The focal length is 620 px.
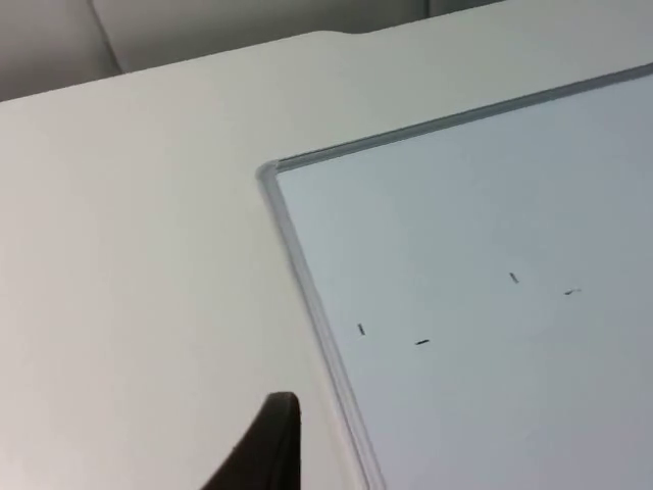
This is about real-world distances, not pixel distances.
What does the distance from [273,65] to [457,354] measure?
42.1 cm

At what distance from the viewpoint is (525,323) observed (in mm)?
442

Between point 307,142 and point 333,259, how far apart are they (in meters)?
0.159

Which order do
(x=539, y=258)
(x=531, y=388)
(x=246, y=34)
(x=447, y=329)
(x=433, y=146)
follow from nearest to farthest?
(x=531, y=388) → (x=447, y=329) → (x=539, y=258) → (x=433, y=146) → (x=246, y=34)

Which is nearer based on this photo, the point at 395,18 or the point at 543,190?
the point at 543,190

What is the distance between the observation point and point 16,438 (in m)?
0.425

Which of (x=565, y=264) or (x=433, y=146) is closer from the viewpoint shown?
(x=565, y=264)

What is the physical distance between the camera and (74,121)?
667 mm

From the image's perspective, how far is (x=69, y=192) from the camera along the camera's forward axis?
59.0 centimetres

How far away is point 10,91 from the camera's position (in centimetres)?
75.9

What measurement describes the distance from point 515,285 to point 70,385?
329mm

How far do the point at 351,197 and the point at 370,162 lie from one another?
0.048m

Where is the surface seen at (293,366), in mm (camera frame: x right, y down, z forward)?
(-26, 78, 440)

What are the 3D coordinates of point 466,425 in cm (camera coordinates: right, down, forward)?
(8.6, 10.6, 39.7)

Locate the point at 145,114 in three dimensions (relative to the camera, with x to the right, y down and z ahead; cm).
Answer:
(-19.4, -14.9, 66.4)

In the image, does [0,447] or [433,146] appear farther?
[433,146]

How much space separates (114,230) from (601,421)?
41.0 cm

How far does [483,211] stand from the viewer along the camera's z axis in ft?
1.696

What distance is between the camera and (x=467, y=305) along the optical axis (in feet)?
1.495

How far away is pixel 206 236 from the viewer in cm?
53.4

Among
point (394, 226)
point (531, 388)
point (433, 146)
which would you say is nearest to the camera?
point (531, 388)

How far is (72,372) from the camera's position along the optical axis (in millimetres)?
456

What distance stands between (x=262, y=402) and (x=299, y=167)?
238 millimetres
